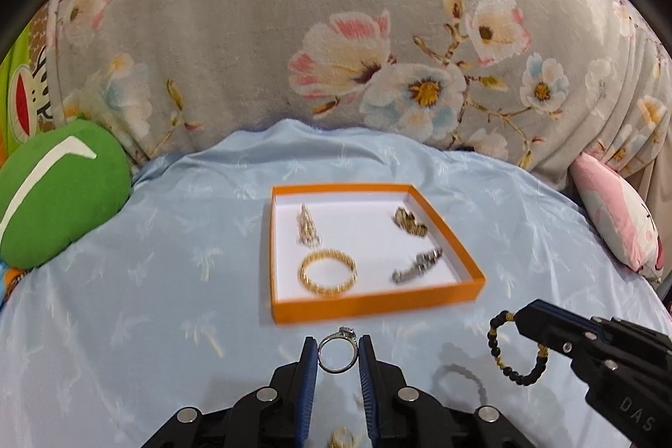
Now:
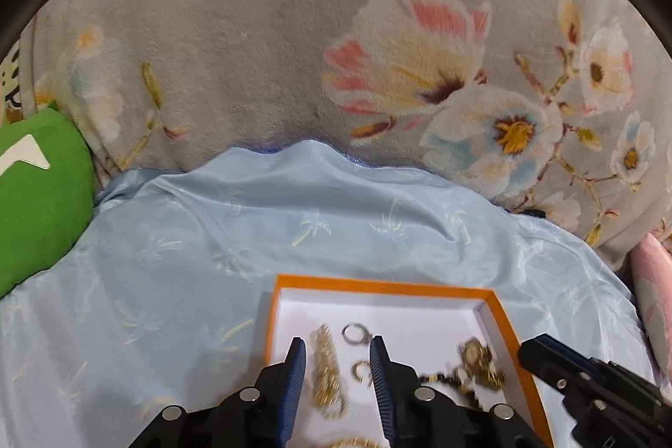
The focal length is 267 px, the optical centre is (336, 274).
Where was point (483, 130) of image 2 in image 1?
[401, 93]
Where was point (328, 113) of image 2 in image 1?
[295, 101]
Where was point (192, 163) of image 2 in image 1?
[207, 145]
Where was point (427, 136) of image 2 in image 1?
[363, 105]
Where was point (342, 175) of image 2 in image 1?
[308, 135]
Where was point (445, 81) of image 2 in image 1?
[367, 67]
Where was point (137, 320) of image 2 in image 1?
[191, 224]
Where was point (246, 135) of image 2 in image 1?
[243, 122]
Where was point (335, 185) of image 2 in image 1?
[304, 141]
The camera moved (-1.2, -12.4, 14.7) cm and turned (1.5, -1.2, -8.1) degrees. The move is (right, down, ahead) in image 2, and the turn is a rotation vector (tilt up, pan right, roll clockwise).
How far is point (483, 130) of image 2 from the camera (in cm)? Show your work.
Match in image 1: (401, 93)
Lens distortion: too large to triangulate
Depth: about 27.3 cm
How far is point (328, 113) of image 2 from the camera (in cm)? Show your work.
Match in image 1: (295, 101)
Lens distortion: too large to triangulate
Depth: about 27.6 cm
